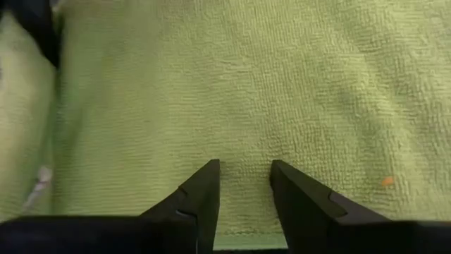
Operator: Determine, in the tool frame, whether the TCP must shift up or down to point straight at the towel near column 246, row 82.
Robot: up
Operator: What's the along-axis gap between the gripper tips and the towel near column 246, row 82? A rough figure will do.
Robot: 0.03 m
